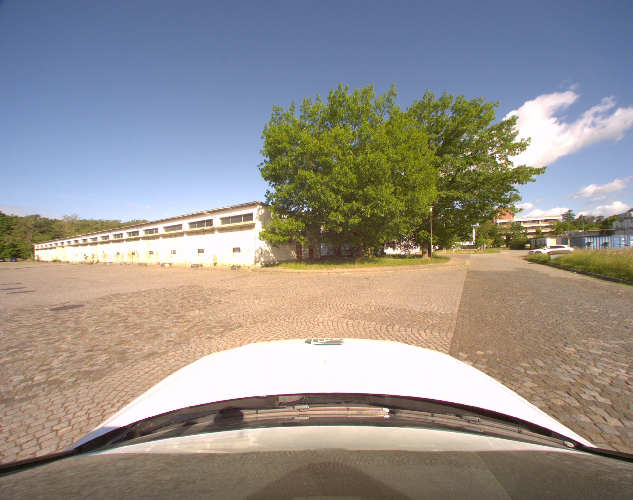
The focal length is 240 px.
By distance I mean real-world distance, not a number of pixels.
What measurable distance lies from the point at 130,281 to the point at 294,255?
13678 mm

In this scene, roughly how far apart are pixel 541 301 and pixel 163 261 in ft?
116

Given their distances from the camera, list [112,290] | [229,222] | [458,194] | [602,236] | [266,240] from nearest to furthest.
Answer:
[112,290] → [266,240] → [458,194] → [229,222] → [602,236]

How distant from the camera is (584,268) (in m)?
14.5

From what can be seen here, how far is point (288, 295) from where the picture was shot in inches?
320

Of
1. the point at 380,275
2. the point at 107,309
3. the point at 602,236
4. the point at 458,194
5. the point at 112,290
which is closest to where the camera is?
the point at 107,309

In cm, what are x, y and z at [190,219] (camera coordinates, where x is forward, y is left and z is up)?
(2648, 1463, 316)

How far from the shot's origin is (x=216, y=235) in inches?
938

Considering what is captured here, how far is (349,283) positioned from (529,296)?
6130mm

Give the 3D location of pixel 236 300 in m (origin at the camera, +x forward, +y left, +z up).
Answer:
(7.37, 2.65, -1.58)

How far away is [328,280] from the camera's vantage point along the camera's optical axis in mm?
12049

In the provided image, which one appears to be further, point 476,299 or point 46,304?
point 46,304

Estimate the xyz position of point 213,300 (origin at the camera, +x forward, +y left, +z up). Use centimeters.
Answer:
(740, 334, -160)

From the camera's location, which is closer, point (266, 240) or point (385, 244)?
point (266, 240)

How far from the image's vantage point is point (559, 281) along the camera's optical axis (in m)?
10.0

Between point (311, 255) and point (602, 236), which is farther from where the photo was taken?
point (602, 236)

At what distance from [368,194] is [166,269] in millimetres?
19291

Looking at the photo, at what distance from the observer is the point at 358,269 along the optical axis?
56.4 ft

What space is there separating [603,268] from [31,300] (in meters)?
25.5

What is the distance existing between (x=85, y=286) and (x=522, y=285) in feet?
64.9

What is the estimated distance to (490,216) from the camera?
25.6 metres

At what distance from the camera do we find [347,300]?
23.0 ft

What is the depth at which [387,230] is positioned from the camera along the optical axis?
2052 centimetres
